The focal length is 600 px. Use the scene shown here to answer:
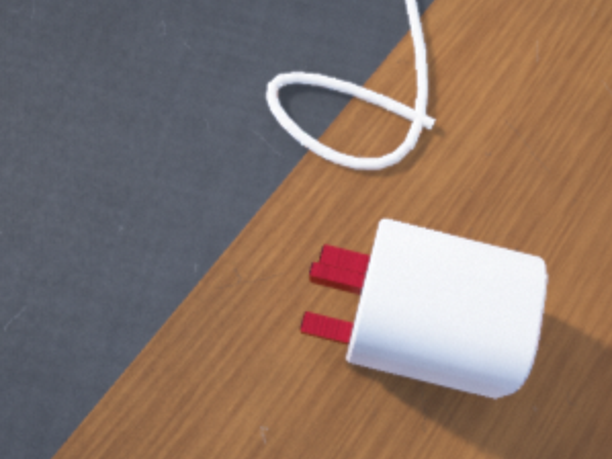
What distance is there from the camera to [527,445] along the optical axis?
0.18 m

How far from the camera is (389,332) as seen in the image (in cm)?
15.0

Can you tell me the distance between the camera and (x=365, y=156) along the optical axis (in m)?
0.21

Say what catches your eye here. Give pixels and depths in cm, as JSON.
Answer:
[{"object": "charger", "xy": [436, 308], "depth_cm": 15.0}]

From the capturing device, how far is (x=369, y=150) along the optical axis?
8.45 inches

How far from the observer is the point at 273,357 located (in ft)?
0.62
